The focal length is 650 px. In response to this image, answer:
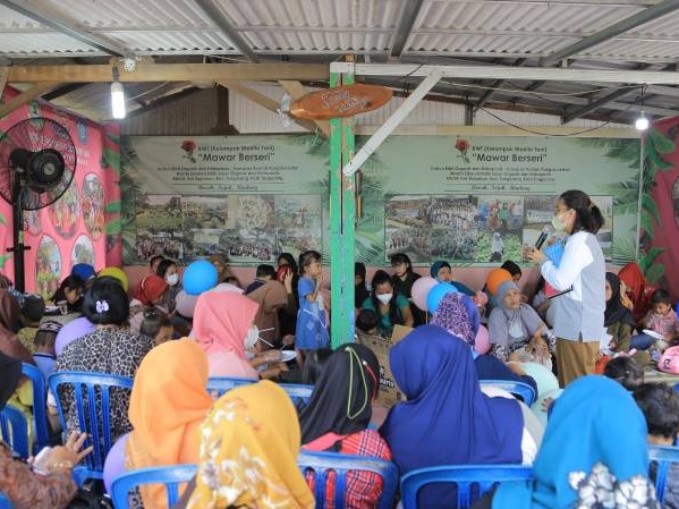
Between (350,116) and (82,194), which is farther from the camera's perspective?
(82,194)

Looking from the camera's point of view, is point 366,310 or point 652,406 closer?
point 652,406

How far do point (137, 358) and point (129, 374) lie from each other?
0.26ft

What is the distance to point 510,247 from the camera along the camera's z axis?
8.12 m

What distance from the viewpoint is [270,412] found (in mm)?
1607

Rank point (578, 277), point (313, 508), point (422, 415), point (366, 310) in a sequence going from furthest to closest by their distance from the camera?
point (366, 310) → point (578, 277) → point (422, 415) → point (313, 508)

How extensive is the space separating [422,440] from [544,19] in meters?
2.60

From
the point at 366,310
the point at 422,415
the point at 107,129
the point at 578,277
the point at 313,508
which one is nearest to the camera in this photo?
the point at 313,508

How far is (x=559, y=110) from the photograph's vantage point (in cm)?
790

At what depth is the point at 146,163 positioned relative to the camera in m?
8.09

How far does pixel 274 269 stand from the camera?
7.64 meters

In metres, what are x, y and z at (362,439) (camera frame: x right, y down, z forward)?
(0.07, 0.59, 2.07)

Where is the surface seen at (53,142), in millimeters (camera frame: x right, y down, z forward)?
(-2162, -850, 4955)

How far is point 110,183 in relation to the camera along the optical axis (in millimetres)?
7876

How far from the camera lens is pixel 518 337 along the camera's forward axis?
199 inches

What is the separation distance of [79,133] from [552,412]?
21.4ft

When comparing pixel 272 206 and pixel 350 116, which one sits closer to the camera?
pixel 350 116

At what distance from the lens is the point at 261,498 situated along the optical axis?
5.12ft

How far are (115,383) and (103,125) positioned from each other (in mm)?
5704

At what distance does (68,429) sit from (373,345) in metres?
2.53

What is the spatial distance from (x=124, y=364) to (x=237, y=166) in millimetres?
5416

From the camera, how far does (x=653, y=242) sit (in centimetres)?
780

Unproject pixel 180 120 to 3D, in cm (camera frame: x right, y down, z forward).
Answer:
(-197, -166, 810)
